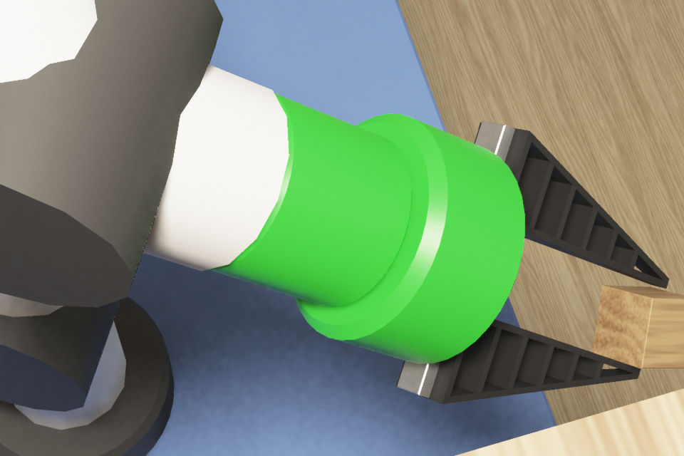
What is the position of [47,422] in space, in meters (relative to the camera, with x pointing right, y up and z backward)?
(-0.157, -0.104, -0.967)

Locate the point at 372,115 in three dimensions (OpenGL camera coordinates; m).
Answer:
(0.018, 0.068, -1.096)

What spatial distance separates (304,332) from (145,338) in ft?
0.311

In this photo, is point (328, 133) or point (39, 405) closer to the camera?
point (328, 133)

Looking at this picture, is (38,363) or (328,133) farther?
(38,363)

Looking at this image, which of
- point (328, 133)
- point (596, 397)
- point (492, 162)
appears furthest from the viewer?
point (596, 397)

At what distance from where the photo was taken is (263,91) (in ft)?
1.937

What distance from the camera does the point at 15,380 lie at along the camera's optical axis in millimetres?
870

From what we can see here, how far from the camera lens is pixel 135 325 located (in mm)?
999

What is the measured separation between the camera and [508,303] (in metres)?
1.041

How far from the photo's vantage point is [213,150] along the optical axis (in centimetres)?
56.1

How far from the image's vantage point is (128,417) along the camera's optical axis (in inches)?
38.40

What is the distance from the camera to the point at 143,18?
0.537m

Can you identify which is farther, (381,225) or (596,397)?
(596,397)

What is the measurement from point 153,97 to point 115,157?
0.080ft

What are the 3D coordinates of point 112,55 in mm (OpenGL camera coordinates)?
(-67, 50, -529)

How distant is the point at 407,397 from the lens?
3.335 feet

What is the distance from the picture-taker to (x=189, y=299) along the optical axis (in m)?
1.043

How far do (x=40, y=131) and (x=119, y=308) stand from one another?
19.60 inches

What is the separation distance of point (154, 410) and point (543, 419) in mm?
216

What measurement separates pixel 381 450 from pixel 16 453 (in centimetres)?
19.9

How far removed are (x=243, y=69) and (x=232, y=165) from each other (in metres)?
0.551

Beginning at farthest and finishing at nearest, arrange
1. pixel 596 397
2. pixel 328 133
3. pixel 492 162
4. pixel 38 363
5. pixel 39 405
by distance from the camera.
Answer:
pixel 596 397 > pixel 39 405 > pixel 38 363 > pixel 492 162 > pixel 328 133
